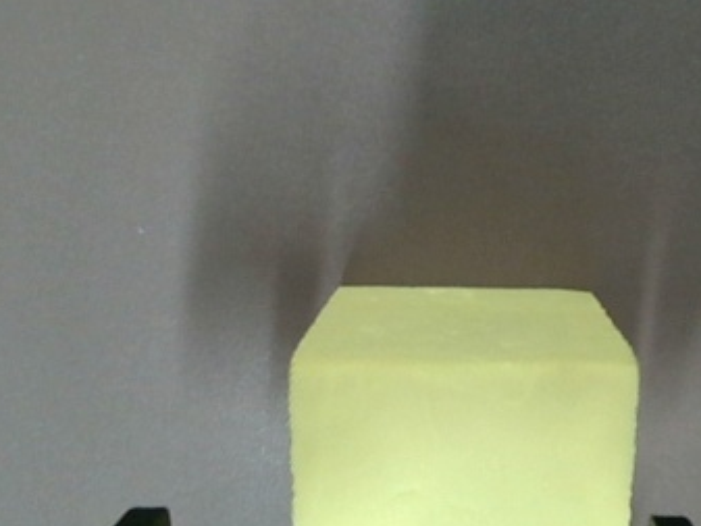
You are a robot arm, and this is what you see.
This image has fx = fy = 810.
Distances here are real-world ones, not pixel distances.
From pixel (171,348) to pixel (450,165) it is 9cm.
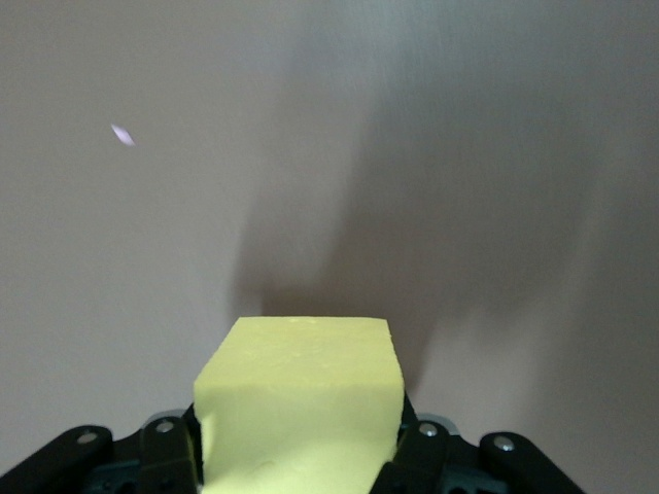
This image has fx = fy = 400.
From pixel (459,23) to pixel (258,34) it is 9cm.
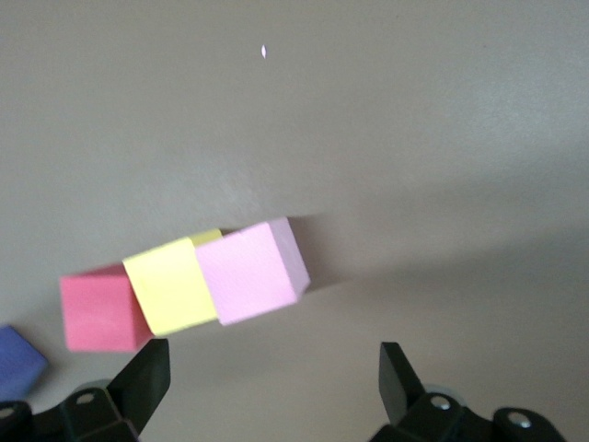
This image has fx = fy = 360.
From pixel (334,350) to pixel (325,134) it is 19cm.
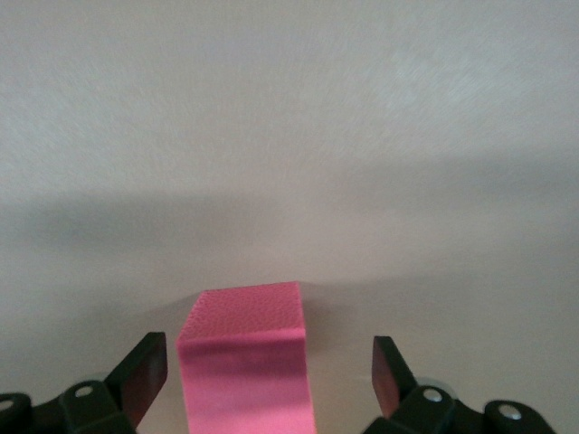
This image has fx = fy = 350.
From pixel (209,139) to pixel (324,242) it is 9cm.
